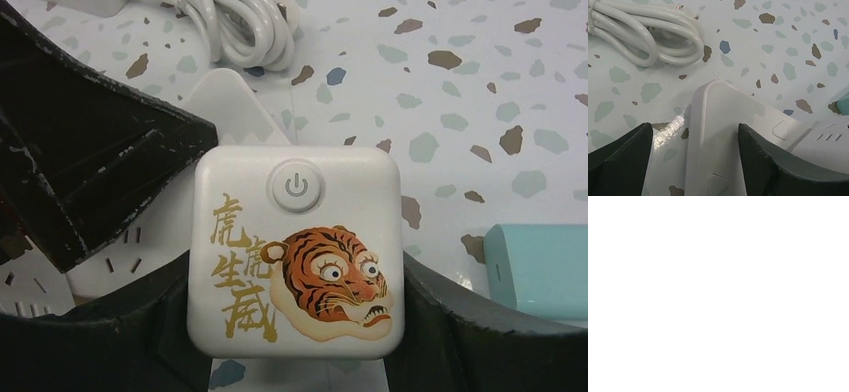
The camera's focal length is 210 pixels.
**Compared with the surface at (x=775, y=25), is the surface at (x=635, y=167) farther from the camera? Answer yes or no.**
No

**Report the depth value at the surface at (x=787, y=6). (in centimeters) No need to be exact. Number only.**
27

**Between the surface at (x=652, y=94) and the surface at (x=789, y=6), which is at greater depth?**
surface at (x=789, y=6)

